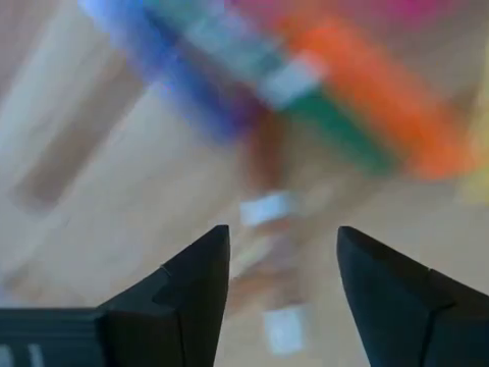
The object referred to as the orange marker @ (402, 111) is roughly 8.6 cm long.
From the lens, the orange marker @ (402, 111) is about 12.4 cm away.
